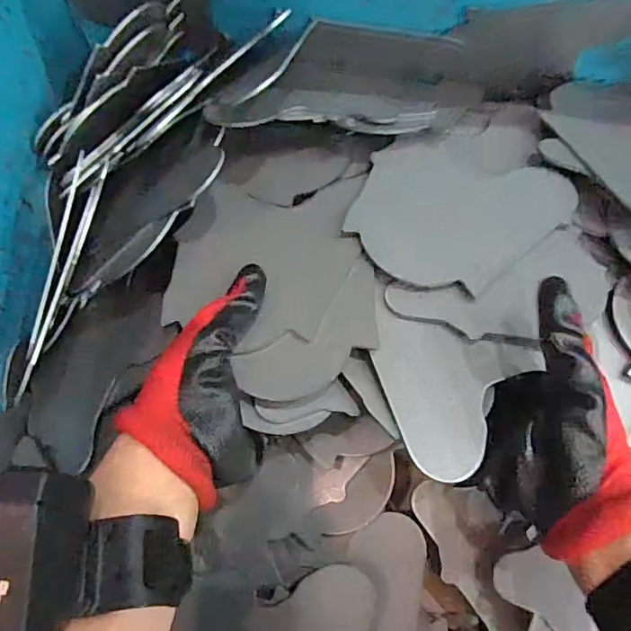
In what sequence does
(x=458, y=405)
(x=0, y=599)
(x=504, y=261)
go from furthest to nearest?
(x=504, y=261) > (x=458, y=405) > (x=0, y=599)

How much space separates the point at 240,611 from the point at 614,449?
0.793 feet

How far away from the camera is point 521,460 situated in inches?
11.56

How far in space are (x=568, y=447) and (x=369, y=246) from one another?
16.0cm

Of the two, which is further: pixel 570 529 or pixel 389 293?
pixel 389 293

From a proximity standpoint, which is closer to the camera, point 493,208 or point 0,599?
point 0,599

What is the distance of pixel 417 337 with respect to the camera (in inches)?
12.77

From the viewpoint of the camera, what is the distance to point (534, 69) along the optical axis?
0.441m

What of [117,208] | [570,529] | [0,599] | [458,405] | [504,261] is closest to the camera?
[0,599]

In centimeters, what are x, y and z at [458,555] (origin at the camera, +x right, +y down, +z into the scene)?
(9.1, 15.3, 34.7)

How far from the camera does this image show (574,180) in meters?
0.383

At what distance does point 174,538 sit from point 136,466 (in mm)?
37

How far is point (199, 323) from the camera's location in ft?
0.984

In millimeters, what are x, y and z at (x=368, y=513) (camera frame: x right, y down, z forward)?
(35, 128, 351)

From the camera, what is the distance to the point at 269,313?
329 millimetres

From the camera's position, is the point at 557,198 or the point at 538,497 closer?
the point at 538,497

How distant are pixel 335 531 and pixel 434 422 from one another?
0.349 feet

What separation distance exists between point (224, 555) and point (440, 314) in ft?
0.691

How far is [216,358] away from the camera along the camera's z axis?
290 millimetres

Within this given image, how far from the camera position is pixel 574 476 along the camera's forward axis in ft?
0.894

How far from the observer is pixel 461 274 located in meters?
0.342

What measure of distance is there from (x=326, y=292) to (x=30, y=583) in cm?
21.1

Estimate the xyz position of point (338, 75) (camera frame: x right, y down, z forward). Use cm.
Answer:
(1.9, -19.5, 44.3)
